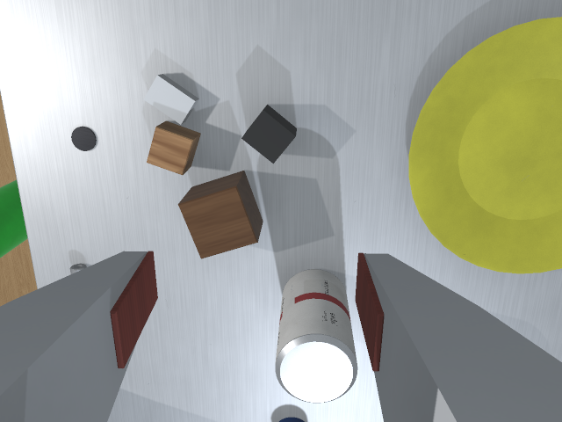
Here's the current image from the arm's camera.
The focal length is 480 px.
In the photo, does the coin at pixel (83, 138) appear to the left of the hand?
yes

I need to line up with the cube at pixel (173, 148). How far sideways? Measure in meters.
left: 0.089

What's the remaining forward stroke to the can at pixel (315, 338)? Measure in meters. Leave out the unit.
0.172

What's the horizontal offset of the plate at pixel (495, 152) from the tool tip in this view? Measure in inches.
right: 7.8

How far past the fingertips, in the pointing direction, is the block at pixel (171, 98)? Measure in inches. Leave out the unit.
11.2

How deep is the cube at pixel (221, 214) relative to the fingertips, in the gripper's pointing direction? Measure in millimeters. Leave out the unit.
243

